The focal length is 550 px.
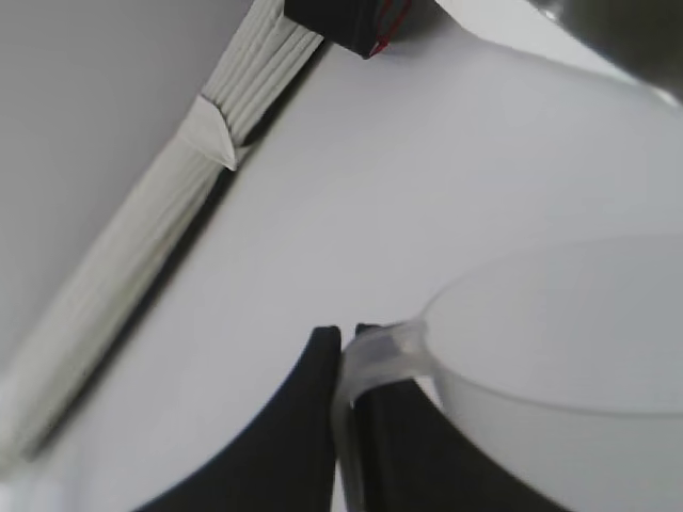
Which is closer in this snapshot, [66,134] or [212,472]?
[212,472]

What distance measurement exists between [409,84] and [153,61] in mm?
656

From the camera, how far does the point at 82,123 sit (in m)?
1.12

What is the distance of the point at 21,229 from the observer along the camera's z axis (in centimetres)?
109.4

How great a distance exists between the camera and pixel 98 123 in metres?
1.15

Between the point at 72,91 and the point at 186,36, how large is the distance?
0.26 metres

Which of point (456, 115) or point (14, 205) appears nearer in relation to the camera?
point (456, 115)

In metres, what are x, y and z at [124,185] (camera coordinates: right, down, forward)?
(-0.492, -0.125, 1.216)

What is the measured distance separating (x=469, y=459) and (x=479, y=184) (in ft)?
1.74

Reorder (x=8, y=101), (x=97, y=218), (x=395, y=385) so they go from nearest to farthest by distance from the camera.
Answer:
(x=395, y=385) → (x=8, y=101) → (x=97, y=218)

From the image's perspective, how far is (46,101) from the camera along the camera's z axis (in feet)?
3.49

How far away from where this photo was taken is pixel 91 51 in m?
1.08

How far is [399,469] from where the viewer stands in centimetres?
6.8

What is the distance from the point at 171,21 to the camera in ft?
3.77

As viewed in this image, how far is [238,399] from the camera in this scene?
27.17 inches

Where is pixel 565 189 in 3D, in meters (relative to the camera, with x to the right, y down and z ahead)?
(0.197, -0.048, 0.503)

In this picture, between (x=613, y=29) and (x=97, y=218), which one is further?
(x=97, y=218)

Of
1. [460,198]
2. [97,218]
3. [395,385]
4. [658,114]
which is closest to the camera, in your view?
[395,385]

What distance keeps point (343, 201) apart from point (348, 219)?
41 millimetres

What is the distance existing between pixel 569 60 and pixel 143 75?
37.08 inches

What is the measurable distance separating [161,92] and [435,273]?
904mm

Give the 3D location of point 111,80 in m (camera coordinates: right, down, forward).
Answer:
(-0.484, -0.330, 1.135)

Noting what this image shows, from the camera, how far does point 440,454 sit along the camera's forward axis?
0.07 m
